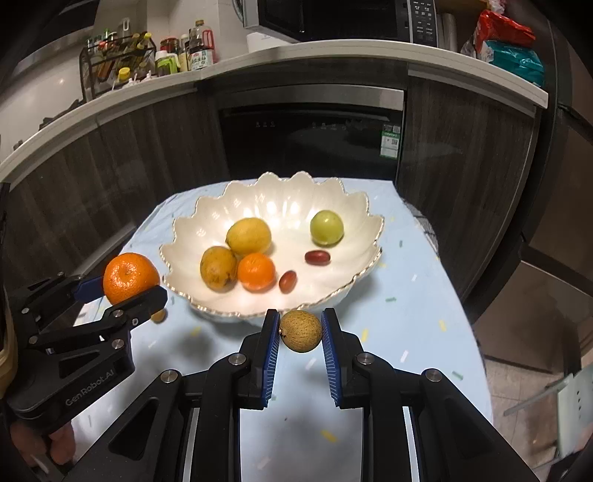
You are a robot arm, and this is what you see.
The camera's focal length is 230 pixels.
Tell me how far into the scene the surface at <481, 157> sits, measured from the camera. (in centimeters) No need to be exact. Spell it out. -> Thirty-six centimetres
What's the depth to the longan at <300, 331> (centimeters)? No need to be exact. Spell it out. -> Eleven centimetres
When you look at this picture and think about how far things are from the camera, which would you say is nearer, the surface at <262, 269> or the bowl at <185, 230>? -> The surface at <262, 269>
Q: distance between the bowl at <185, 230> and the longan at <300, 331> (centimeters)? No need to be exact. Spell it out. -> Twenty-seven centimetres
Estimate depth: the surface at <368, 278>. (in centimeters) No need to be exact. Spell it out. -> Twenty-eight centimetres
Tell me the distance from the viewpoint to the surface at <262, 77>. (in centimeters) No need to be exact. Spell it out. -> Forty-nine centimetres
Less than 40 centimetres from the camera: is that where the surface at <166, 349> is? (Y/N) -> Y
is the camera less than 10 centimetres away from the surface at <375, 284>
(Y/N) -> N
